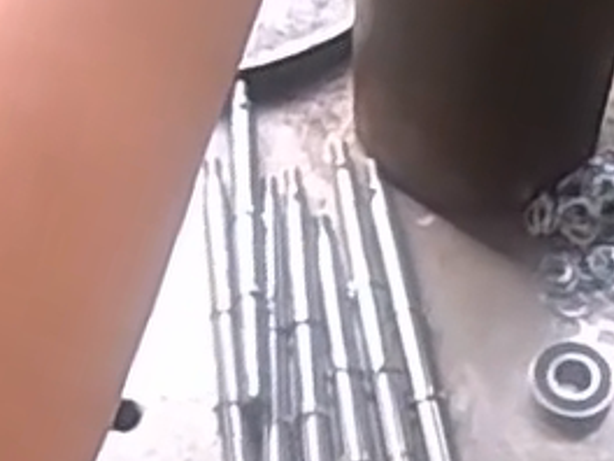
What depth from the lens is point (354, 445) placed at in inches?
19.70

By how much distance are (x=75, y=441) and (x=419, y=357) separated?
0.273m

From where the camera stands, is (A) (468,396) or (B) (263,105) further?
(B) (263,105)

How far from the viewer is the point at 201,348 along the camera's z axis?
1.770ft

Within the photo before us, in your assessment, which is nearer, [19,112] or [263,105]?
[19,112]

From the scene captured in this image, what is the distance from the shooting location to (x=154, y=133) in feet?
0.974

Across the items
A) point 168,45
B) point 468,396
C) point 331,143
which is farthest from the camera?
point 331,143

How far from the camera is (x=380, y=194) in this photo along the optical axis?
1.857ft

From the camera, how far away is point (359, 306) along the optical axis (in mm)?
536

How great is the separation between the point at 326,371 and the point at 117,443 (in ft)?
0.275

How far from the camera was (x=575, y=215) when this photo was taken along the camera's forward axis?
1.830 ft

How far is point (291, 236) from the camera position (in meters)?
0.554

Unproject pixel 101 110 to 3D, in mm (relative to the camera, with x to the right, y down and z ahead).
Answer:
(-42, -24, 273)

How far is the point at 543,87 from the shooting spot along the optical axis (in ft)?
1.741

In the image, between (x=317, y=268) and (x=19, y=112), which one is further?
(x=317, y=268)

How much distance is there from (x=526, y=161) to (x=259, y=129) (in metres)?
0.120

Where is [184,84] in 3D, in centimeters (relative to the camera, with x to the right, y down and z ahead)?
(-2.8, -3.4, 31.1)

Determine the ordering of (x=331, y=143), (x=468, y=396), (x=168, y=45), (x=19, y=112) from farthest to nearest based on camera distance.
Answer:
(x=331, y=143), (x=468, y=396), (x=168, y=45), (x=19, y=112)

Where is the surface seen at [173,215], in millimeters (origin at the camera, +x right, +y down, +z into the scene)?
(-32, -4, 321)

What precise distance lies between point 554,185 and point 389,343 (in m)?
0.108

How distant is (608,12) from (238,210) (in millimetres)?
172

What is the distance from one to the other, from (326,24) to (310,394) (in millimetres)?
183

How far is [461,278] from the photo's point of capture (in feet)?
1.816
